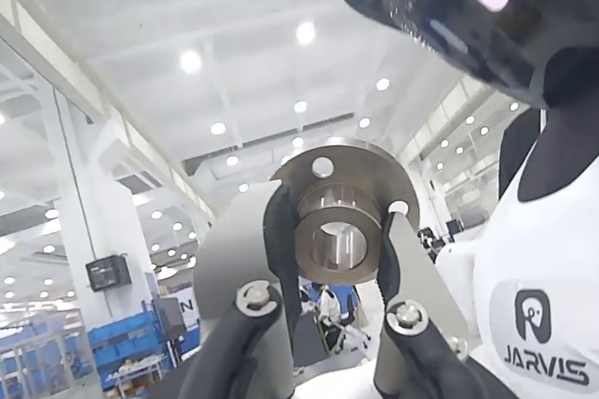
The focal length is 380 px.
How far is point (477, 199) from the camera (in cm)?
899.7
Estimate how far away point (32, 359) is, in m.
5.403
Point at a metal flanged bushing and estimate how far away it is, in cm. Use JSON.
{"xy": [342, 184], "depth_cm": 13.7}
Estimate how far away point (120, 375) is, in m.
6.126
